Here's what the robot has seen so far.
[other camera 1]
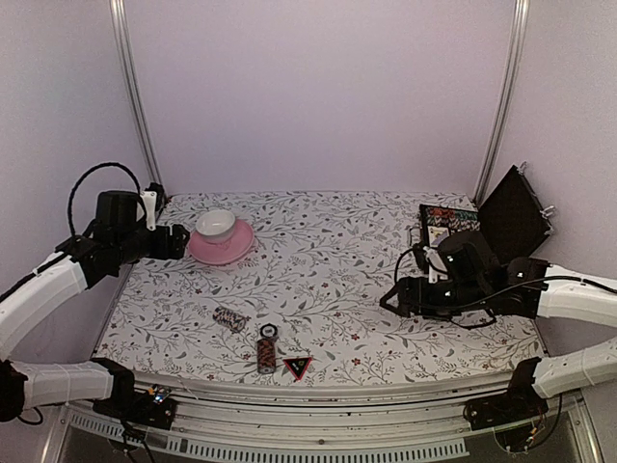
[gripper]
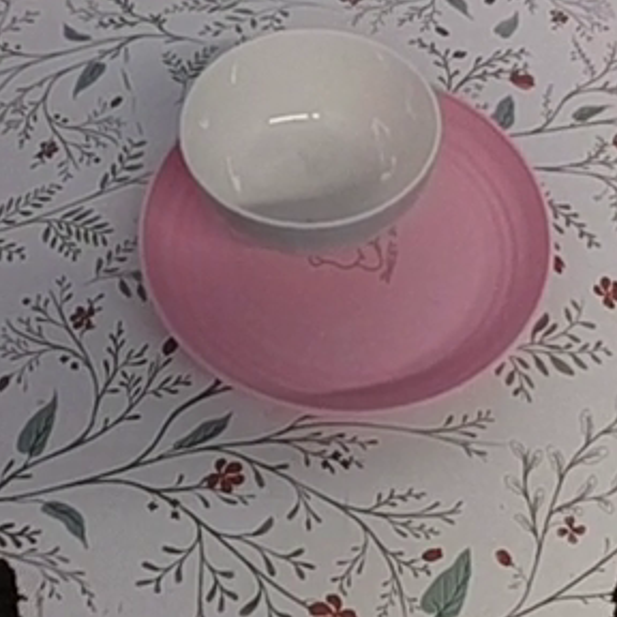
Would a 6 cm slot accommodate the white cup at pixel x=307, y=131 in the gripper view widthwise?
Nope.
